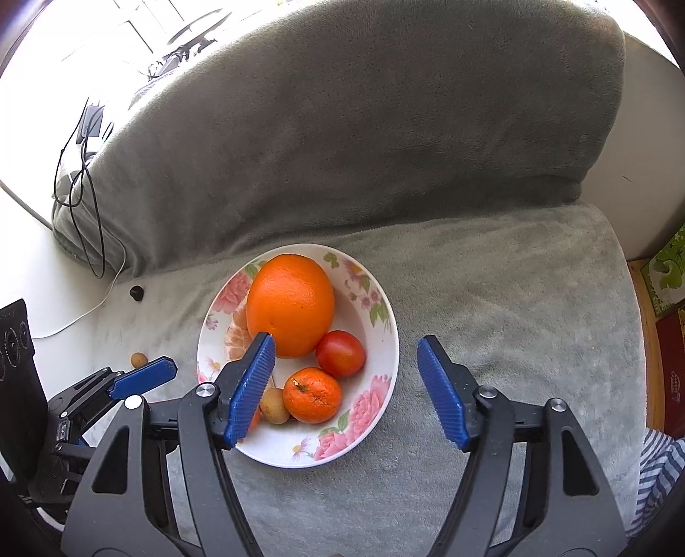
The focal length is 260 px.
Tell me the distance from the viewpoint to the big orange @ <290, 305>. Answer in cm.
16.4 cm
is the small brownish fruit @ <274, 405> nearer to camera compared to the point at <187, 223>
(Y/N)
Y
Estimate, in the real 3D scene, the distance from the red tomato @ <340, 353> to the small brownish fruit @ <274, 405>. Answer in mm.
66 mm
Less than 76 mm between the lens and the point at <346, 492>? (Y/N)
N
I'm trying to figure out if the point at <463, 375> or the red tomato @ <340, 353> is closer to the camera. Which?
The point at <463, 375>
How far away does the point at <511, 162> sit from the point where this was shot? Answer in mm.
173 mm
